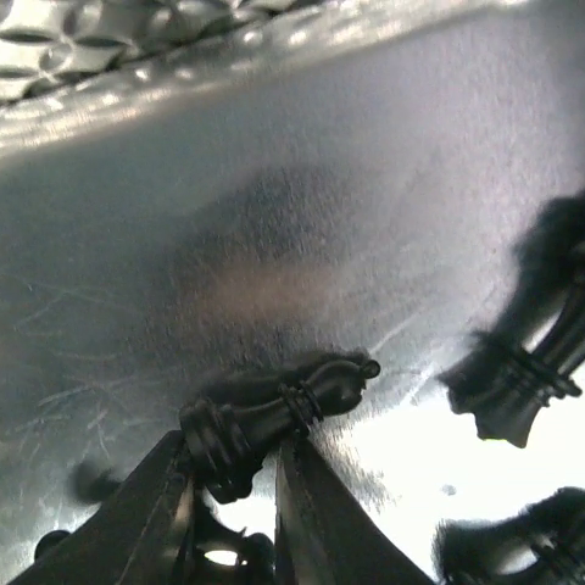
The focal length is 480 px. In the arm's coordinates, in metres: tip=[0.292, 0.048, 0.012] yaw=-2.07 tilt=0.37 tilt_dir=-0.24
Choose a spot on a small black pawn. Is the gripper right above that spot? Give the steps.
Small black pawn: at (229, 439)
Where the gripper would land: (240, 452)
Offset right in the picture ≈ -0.001 m
Offset up in the picture ≈ 0.006 m
Picture right, in the arm's axes = (cos(yaw), sin(yaw)) = (cos(-2.07), sin(-2.07)) = (-0.479, -0.878)
Picture up, in the arm's axes = (-sin(yaw), cos(yaw)) = (0.878, -0.479)
Move = offset right × picture right + offset up × picture up = -0.001 × (-0.479, -0.878) + 0.006 × (0.878, -0.479) = (0.006, -0.002) m
Goal = tip + move = (0.292, 0.048) + (0.006, -0.002) = (0.298, 0.046) m
Distance to move = √(0.006² + (-0.002)²) = 0.006 m
Lined up (within 0.02 m)? 0.006 < 0.02, so yes
